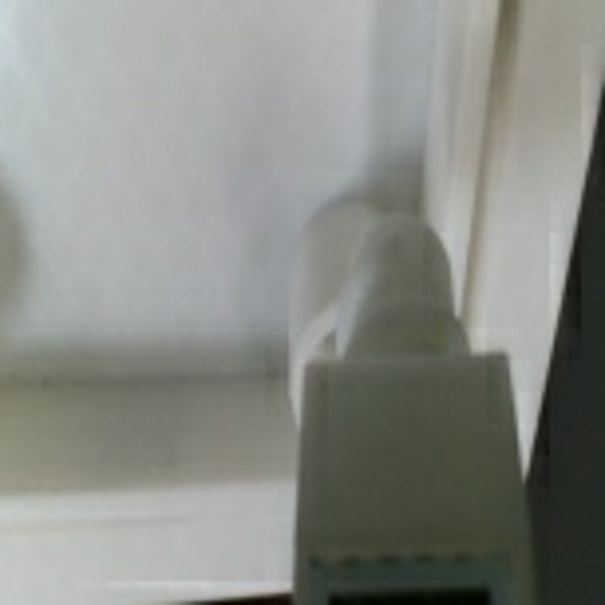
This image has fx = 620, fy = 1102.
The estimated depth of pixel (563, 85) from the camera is 13.1 cm.
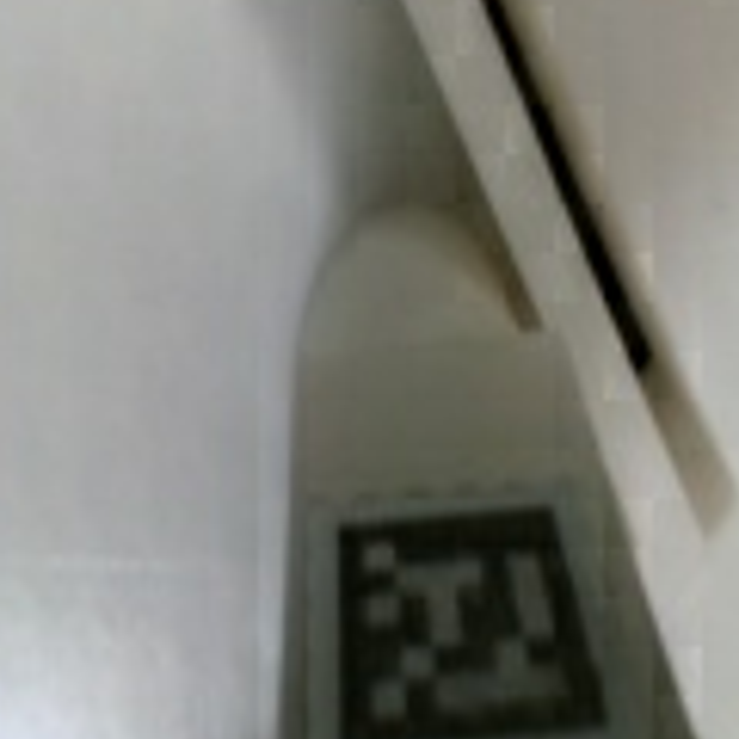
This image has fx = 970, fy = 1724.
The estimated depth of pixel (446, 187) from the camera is 13.5 cm.
